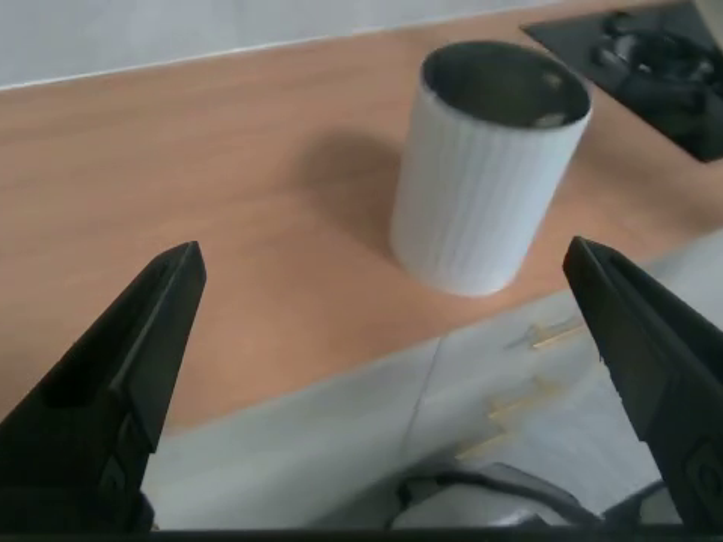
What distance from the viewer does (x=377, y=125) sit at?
0.667 metres

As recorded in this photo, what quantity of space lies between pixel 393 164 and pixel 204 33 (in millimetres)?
379

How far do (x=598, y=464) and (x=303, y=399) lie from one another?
0.904m

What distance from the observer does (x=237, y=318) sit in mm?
462

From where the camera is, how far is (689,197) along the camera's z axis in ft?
2.134

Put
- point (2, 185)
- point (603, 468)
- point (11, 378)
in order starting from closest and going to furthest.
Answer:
point (11, 378)
point (2, 185)
point (603, 468)

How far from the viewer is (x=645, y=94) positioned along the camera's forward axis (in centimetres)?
79.8

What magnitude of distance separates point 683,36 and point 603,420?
82.1 cm

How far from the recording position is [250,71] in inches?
28.36

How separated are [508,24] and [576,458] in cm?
90.8

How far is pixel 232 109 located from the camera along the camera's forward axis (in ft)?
2.164

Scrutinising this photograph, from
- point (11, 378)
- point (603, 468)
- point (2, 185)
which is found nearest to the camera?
point (11, 378)

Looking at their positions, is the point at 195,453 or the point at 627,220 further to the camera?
the point at 627,220

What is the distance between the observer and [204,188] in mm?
562

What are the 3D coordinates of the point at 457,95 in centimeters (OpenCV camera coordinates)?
(7.7, -14.3, 39.6)

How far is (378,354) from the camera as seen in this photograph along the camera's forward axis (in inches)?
17.96

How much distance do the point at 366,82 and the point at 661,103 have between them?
18.98 inches

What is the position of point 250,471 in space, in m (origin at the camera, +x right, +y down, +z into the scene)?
(-0.108, 0.194, 0.462)

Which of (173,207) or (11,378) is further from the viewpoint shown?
(173,207)

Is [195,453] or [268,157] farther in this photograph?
[268,157]

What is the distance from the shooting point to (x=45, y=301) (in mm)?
453

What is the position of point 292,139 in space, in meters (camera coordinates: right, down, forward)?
(-0.090, -0.172, 0.632)

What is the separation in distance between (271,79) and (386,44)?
22.1 centimetres
